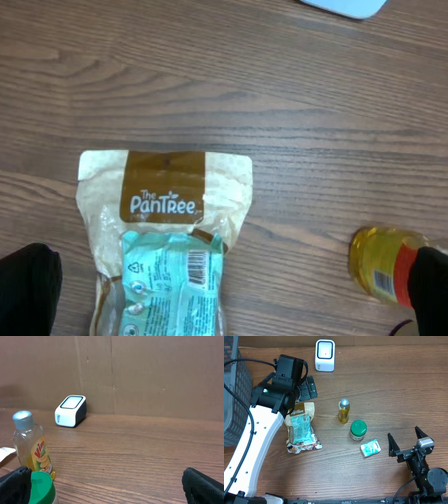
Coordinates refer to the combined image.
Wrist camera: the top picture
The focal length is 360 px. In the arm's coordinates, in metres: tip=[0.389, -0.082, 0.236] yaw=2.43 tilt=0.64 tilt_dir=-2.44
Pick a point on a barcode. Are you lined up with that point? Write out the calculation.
Barcode: pixel (194, 266)
Spot straight below the gripper: (197, 222)
Error right in the image ≈ -0.002 m
Error up in the image ≈ -0.032 m
Image right, in the arm's axes = (cos(yaw), sin(yaw)) = (cos(2.43), sin(2.43)) = (-0.757, 0.653)
Image up, in the arm's axes = (-sin(yaw), cos(yaw)) = (-0.653, -0.757)
Move = error right × image right + error up × image up = -0.002 × (-0.757, 0.653) + (-0.032) × (-0.653, -0.757) = (0.022, 0.023) m
Target = tip + move = (0.389, -0.082) + (0.022, 0.023) = (0.411, -0.059) m
Length of the move = √(0.022² + 0.023²) = 0.032 m
Lined up (within 0.02 m)? 0.032 ≥ 0.02, so no
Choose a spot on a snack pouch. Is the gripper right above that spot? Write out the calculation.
Snack pouch: pixel (163, 199)
Spot straight below the gripper: (197, 222)
Error right in the image ≈ -0.028 m
Error up in the image ≈ 0.018 m
Image right, in the arm's axes = (cos(yaw), sin(yaw)) = (cos(2.43), sin(2.43)) = (-0.757, 0.653)
Image up, in the arm's axes = (-sin(yaw), cos(yaw)) = (-0.653, -0.757)
Move = error right × image right + error up × image up = -0.028 × (-0.757, 0.653) + 0.018 × (-0.653, -0.757) = (0.009, -0.032) m
Target = tip + move = (0.389, -0.082) + (0.009, -0.032) = (0.398, -0.114) m
Length of the move = √(0.009² + (-0.032)²) = 0.033 m
Lined up (within 0.02 m)? 0.033 ≥ 0.02, so no
